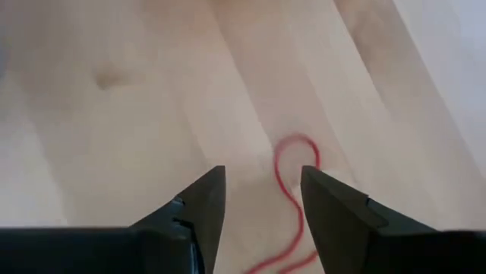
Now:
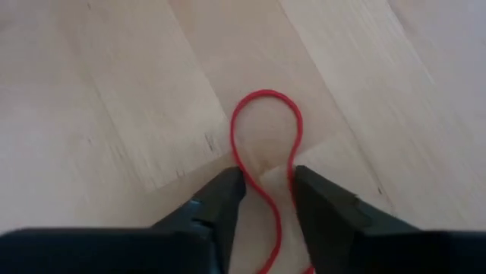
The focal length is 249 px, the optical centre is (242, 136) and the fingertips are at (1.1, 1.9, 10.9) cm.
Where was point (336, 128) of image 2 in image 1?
[338, 161]
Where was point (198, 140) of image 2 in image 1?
[255, 163]
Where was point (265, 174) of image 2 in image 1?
[295, 188]
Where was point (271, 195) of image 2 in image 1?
[298, 201]
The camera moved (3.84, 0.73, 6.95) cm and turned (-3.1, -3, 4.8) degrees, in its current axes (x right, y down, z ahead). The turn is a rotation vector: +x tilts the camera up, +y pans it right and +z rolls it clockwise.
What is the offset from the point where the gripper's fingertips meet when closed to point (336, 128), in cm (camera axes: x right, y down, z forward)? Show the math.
Match in image 1: (338, 161)
Lens distortion: small
Without the rotation = (338, 161) rotated by (3.1, 3, -4.8) degrees = (354, 139)
Parallax in x = 354 − 336 = 18 px
Pixels from centre = 354 − 242 = 112 px
Depth = (focal length × move right − pixels from centre × move ahead) / parallax = (249 × 3.84 − 112 × 6.95) / 18 = (956.16 − 778.4) / 18 = 177.76 / 18 = 9.9 cm
Right of the camera = (x − centre x) × depth / focal length = (336 − 242) × 9.9 / 249 = 3.7 cm
Down from the camera = (y − centre y) × depth / focal length = (128 − 136) × 9.9 / 249 = -0.3 cm
Offset = (right, down, depth) − fingertips = (3.7, -0.3, 9.9) − (1.1, 1.9, 10.9) = (2.6, -2.2, -1.0) cm
Is that point where the fingertips would close? no
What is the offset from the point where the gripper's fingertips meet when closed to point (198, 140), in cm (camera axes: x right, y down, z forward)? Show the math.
Match in image 1: (255, 163)
Lens distortion: small
Without the rotation = (255, 163) rotated by (3.1, 3, -4.8) degrees = (270, 148)
Parallax in x = 270 − 198 = 72 px
Pixels from centre = 270 − 242 = 28 px
Depth = (focal length × move right − pixels from centre × move ahead) / parallax = (249 × 3.84 − 28 × 6.95) / 72 = (956.16 − 194.6) / 72 = 761.56 / 72 = 10.6 cm
Right of the camera = (x − centre x) × depth / focal length = (198 − 242) × 10.6 / 249 = -1.9 cm
Down from the camera = (y − centre y) × depth / focal length = (140 − 136) × 10.6 / 249 = 0.2 cm
Offset = (right, down, depth) − fingertips = (-1.9, 0.2, 10.6) − (1.1, 1.9, 10.9) = (-3.0, -1.7, -0.3) cm
Is that point where the fingertips would close? maybe
